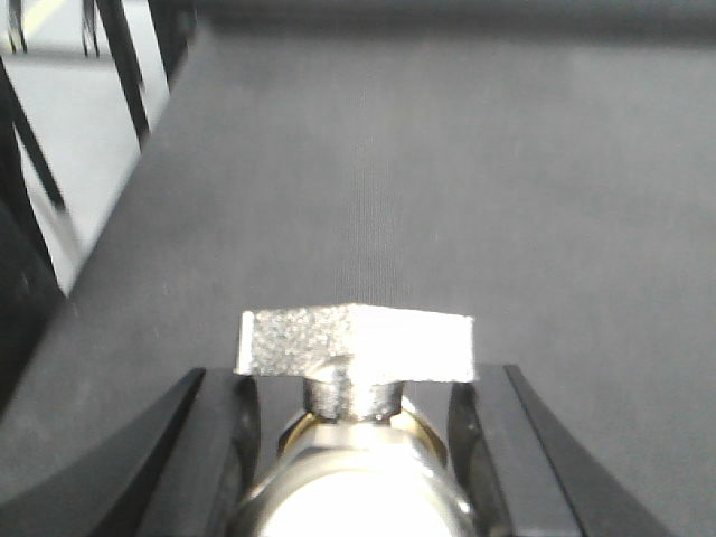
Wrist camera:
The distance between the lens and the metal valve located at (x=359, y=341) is 9.9 cm.
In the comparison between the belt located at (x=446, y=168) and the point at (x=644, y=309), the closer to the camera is the point at (x=644, y=309).
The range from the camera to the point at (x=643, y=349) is 42.2 cm.
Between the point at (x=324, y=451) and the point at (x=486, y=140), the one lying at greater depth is the point at (x=486, y=140).
